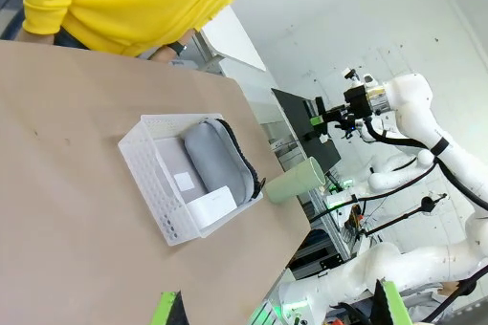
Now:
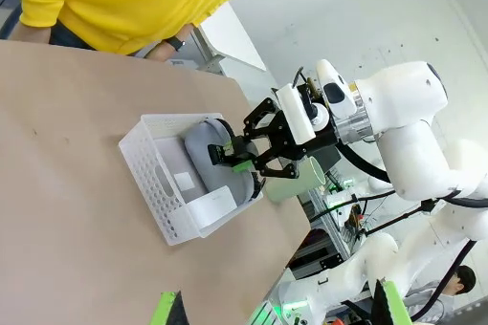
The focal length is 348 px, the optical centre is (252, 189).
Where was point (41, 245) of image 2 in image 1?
[42, 245]
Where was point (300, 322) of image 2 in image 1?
[300, 322]
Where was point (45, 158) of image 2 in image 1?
[45, 158]
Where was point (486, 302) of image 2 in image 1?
[486, 302]
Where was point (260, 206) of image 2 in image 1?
[260, 207]
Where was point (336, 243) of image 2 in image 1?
[336, 243]
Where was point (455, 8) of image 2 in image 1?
[455, 8]
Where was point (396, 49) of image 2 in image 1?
[396, 49]
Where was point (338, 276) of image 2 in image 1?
[338, 277]
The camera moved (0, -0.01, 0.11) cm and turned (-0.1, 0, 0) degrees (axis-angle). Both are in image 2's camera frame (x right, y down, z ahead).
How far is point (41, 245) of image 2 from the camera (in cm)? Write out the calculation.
Same point in image 1: (42, 245)
Lens distortion: too large to triangulate
Depth ≈ 35.7 cm
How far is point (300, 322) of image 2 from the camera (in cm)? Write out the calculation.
Same point in image 1: (300, 322)
Lens distortion: too large to triangulate
Depth ≈ 101.3 cm
